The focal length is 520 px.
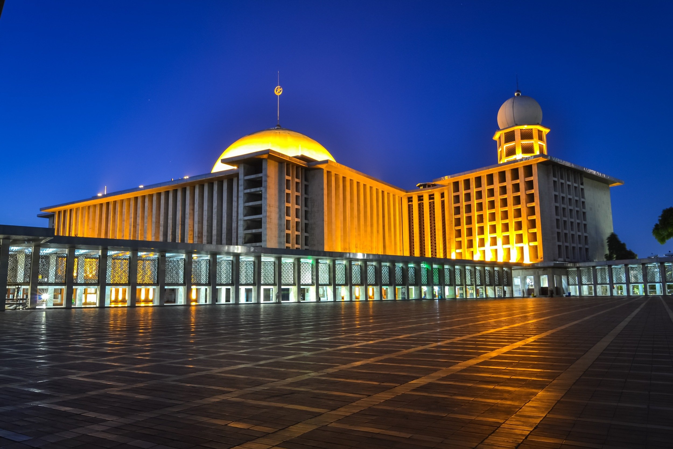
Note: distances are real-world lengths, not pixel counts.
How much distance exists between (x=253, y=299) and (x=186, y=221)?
3005 cm

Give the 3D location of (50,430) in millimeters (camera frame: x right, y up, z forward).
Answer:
(-2239, -1613, 4051)

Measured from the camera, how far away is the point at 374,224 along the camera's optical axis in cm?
7381

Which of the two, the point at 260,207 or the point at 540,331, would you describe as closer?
the point at 540,331

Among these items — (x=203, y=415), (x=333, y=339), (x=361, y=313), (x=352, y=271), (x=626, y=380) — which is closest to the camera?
(x=203, y=415)

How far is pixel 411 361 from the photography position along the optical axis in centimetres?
762

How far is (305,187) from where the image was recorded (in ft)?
212

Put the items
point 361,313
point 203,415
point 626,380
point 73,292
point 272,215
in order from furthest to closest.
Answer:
point 272,215
point 73,292
point 361,313
point 626,380
point 203,415

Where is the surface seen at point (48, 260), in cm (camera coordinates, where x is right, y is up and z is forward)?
(-1787, -220, 3203)

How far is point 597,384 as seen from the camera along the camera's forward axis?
569 cm

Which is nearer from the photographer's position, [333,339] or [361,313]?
[333,339]

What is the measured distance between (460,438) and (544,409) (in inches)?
48.8

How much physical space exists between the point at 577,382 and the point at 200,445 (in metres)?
4.26

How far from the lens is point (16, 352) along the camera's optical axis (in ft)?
28.9

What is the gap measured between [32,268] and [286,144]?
43.2 meters

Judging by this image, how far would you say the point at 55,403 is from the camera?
4.97m

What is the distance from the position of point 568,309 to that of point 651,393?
2145 cm

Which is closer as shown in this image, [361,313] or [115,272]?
[361,313]

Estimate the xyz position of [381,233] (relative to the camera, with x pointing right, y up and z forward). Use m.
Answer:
(6.58, -1.30, 75.50)

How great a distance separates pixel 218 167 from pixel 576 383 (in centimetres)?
7299

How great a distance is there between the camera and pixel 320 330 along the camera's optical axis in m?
13.4

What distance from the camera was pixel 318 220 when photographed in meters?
63.1

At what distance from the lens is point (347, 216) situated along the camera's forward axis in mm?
67062
